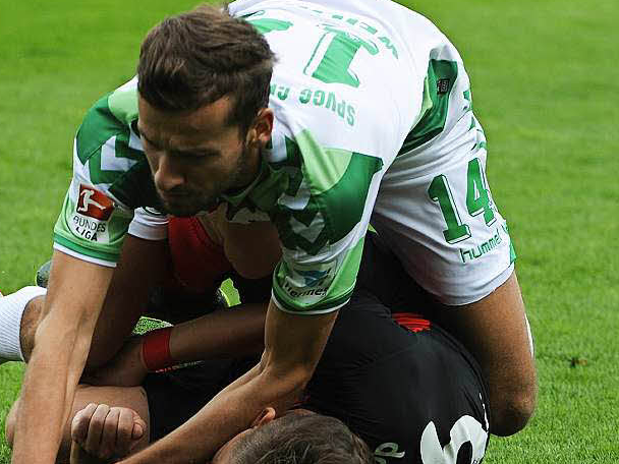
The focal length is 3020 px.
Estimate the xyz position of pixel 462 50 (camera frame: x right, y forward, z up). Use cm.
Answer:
(163, 3218, 193)

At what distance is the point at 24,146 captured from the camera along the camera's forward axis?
21.8 metres

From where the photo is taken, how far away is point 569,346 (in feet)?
41.0

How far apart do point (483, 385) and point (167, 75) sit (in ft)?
8.98

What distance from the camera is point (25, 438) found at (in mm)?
7250

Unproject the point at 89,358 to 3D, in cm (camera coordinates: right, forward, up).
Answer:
(-67, 918, -39)

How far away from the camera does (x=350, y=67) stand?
7473mm

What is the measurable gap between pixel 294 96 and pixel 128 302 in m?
2.50

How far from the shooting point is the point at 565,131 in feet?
80.0

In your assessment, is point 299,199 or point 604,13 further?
point 604,13

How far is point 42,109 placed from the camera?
25.1 metres

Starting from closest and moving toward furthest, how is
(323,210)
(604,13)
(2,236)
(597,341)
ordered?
(323,210), (597,341), (2,236), (604,13)

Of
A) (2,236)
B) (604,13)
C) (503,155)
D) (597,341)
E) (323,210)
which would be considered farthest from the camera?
(604,13)

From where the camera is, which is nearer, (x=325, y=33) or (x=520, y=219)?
(x=325, y=33)

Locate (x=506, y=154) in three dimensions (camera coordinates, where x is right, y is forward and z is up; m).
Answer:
(1.45, 22.35, 0.57)

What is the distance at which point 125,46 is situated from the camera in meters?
31.8

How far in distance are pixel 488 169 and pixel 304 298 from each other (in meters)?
14.0

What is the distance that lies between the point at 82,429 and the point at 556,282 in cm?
696

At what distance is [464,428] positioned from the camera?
8.24 m

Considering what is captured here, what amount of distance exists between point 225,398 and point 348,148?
1021 mm

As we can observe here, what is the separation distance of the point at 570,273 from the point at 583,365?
130 inches

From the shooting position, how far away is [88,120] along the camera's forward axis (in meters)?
7.26

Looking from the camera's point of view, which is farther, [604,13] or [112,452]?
[604,13]
